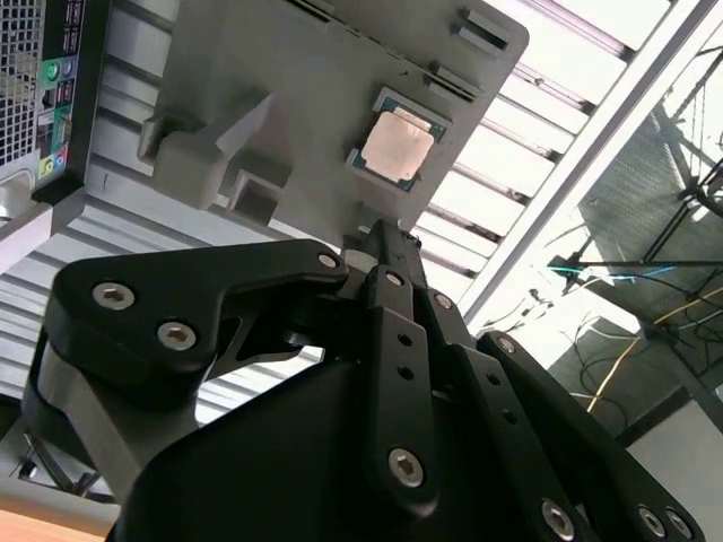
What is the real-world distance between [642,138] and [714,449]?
1.031 m

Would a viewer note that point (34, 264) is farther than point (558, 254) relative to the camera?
No

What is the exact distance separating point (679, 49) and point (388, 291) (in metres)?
0.317

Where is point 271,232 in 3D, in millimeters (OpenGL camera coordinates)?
(-76, 31, -387)

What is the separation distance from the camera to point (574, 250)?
4.310ft

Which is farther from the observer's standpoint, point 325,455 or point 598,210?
point 598,210

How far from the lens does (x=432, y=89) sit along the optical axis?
29.2cm

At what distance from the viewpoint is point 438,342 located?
0.113 m

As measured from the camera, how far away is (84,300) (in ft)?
0.231

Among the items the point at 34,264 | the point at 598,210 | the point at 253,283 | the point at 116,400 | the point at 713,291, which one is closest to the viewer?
the point at 116,400

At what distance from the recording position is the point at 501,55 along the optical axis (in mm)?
279

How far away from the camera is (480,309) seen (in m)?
0.420

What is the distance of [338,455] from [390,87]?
0.290 meters

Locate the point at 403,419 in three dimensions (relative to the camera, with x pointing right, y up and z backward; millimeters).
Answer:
(7, -25, -73)

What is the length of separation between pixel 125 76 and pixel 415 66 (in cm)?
21.0

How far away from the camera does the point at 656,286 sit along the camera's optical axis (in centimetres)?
133.5

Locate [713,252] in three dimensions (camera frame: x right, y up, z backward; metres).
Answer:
(1.021, 0.044, -1.276)

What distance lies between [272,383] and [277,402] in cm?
43.1

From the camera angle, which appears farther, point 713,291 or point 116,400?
point 713,291

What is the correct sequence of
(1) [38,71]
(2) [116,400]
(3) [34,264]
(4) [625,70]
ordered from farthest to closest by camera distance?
(3) [34,264]
(4) [625,70]
(1) [38,71]
(2) [116,400]

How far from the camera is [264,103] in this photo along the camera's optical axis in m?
0.315

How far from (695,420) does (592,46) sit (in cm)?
168.0

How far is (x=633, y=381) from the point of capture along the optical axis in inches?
61.41
